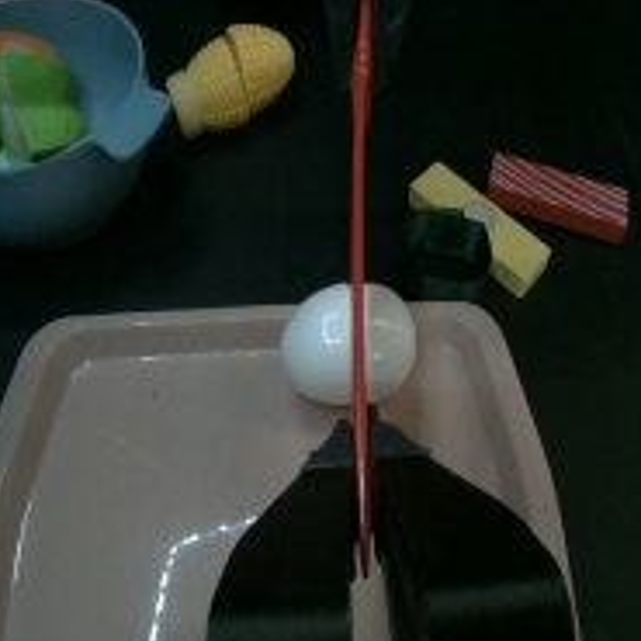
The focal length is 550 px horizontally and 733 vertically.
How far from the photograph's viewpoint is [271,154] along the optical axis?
0.353 m

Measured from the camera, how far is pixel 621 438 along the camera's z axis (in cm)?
24.0

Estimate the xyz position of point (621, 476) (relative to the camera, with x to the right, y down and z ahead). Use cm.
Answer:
(13.3, 5.2, 23.0)

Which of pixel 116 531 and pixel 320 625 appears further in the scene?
pixel 116 531

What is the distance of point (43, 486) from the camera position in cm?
23.4

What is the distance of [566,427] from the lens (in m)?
0.243

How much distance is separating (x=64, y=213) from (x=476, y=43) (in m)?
0.308

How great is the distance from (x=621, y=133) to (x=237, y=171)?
0.844ft

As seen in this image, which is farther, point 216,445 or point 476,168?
point 476,168

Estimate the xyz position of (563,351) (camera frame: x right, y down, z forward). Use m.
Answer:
(0.121, 0.012, 0.265)

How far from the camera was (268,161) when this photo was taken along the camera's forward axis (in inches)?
13.77

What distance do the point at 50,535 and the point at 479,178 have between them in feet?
0.893

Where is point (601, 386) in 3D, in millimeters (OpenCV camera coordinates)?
(135, 24, 254)

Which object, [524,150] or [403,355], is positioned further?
[524,150]

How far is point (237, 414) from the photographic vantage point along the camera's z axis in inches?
9.76

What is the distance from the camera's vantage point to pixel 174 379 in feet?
0.850

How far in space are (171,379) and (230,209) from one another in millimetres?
99

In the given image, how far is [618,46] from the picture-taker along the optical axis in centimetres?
41.9

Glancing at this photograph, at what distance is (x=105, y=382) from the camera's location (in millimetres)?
260

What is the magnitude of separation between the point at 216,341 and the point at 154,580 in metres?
0.087

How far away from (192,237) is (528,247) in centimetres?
18.6

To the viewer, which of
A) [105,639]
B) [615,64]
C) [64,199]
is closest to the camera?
[105,639]

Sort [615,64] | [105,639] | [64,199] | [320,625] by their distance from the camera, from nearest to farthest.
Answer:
[320,625] → [105,639] → [64,199] → [615,64]
